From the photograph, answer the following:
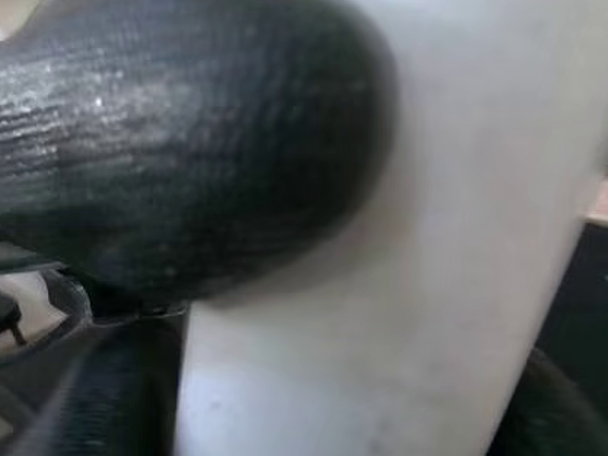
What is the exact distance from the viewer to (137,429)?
0.062 m

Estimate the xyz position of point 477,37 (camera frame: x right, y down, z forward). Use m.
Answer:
(0.015, -0.016, 0.053)

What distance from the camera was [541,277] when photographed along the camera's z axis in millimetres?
60

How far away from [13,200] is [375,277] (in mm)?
36

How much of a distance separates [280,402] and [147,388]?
20 millimetres

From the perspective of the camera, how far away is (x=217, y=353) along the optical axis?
0.189ft

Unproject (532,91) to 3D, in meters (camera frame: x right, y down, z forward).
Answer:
(0.020, -0.012, 0.056)

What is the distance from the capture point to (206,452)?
0.199ft

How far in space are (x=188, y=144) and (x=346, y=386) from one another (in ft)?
0.088

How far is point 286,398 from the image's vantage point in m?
0.056

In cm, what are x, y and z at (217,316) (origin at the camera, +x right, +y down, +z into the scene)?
(-0.9, 0.9, 5.7)

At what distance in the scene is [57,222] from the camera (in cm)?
5.5

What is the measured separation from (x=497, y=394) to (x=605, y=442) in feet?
0.045

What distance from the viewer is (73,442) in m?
0.058

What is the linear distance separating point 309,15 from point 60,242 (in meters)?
0.032

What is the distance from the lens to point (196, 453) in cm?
6.1

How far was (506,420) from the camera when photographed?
0.224 feet

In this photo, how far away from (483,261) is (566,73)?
18 mm
